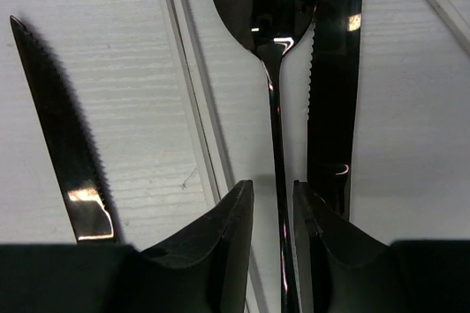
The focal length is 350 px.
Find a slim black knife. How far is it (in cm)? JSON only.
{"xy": [93, 221], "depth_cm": 16.0}
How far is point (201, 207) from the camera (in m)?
0.160
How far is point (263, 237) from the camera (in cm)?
16.5
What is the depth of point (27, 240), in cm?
16.8
